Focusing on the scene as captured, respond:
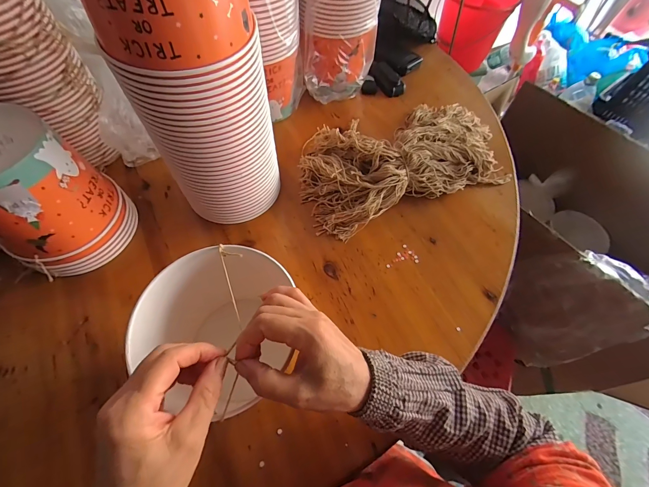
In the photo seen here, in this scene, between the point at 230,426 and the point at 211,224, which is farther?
the point at 211,224

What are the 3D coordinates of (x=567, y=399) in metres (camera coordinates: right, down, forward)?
(0.864, 0.556, 1.045)

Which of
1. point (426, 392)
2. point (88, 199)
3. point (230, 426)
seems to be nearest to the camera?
point (426, 392)

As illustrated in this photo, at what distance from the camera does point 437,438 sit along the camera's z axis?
270 millimetres

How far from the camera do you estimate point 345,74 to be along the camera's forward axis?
0.62 metres

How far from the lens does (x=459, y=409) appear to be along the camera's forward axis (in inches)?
10.93

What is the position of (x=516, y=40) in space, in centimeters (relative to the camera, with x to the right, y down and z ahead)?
(86.2, -90.8, 131.6)

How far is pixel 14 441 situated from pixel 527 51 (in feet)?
6.38

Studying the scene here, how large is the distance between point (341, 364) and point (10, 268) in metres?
0.54

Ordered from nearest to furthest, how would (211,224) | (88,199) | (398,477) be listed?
(398,477)
(88,199)
(211,224)

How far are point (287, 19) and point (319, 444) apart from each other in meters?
0.60

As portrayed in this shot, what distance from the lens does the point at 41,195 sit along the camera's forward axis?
1.125ft

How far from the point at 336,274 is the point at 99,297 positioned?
350 millimetres

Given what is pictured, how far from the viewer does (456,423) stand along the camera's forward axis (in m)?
0.27

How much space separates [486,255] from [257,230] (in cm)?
37.7

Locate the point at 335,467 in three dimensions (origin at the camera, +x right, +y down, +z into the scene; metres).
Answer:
(0.013, 0.258, 0.337)

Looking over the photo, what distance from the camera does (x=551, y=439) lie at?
0.29 meters

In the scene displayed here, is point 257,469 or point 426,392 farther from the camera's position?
point 257,469

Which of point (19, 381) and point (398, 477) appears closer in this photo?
point (398, 477)

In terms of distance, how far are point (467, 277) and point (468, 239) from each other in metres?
0.07

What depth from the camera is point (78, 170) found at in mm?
381

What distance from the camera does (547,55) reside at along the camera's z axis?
177.9 cm

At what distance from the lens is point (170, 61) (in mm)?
269
